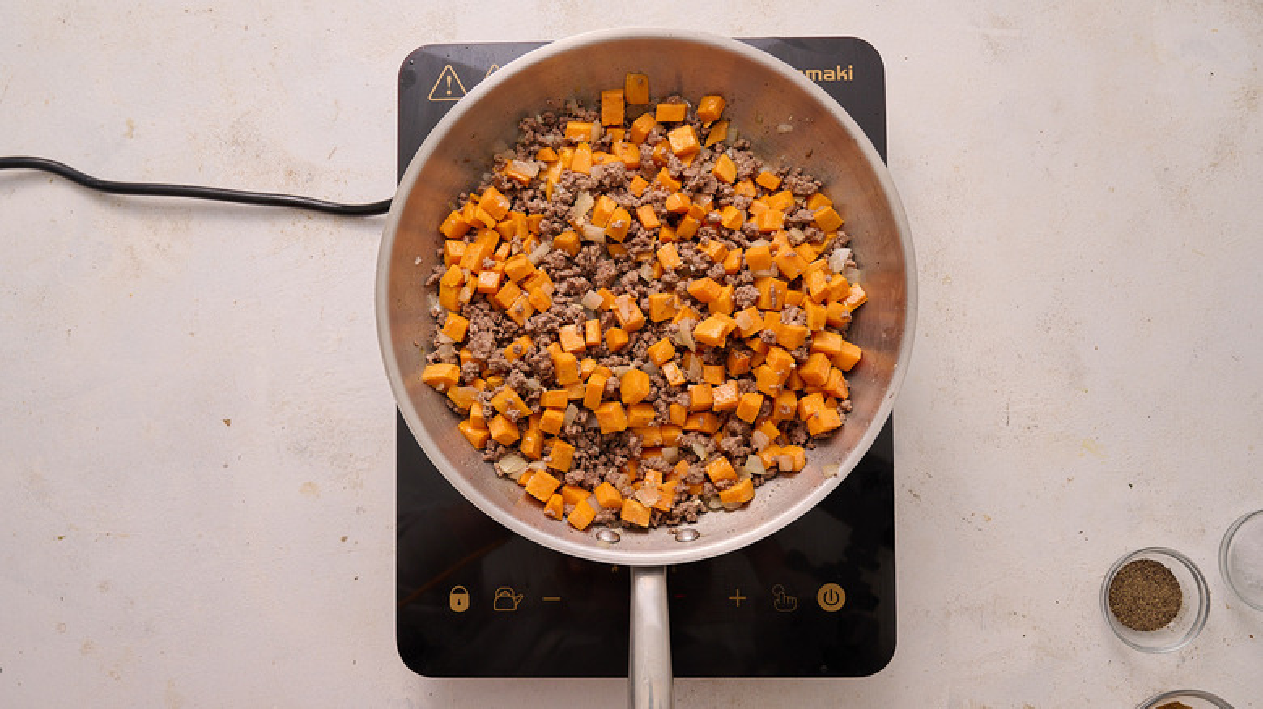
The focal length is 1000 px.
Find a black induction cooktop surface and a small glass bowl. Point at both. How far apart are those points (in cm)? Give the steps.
Black induction cooktop surface: at (590, 601), depth ≈ 53.2 cm
Small glass bowl: at (1187, 604), depth ≈ 57.6 cm
Difference in the image plane ≈ 34.3 cm
Depth difference = 57.6 - 53.2 = 4.4 cm
Distance = √(difference in the image plane² + depth difference²) = √(34.3² + 4.4²) = 34.6 cm
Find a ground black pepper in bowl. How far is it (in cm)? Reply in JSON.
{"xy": [1155, 599], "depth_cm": 56.8}
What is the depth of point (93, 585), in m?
0.581
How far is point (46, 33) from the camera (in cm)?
58.8
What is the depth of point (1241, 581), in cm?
57.9
